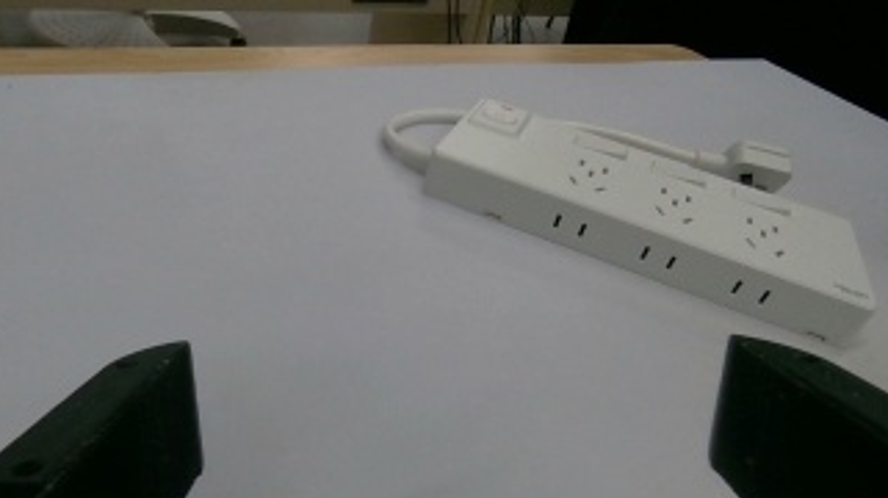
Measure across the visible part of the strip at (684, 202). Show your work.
Real size ≈ 24.5 cm
Opposite edges: (432, 109), (868, 271)
Size in pixels = √((868 − 432)² + (271 − 109)²) = 465 px
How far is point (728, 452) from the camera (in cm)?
9.4
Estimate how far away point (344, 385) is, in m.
0.208
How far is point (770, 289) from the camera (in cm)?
26.8
